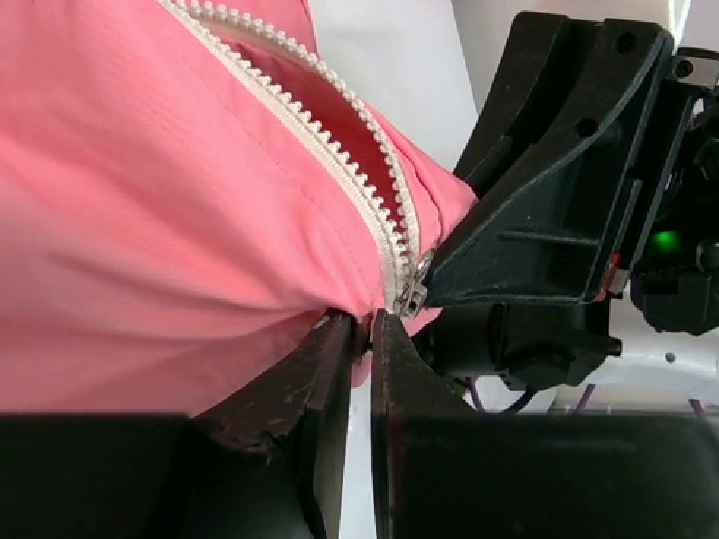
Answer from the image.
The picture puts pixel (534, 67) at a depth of 8.1 inches.
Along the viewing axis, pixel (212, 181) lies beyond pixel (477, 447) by 4.1 inches.
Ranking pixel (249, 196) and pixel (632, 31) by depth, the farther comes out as pixel (632, 31).
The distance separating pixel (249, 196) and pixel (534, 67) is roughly 5.0 inches.
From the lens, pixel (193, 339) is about 5.7 inches away.
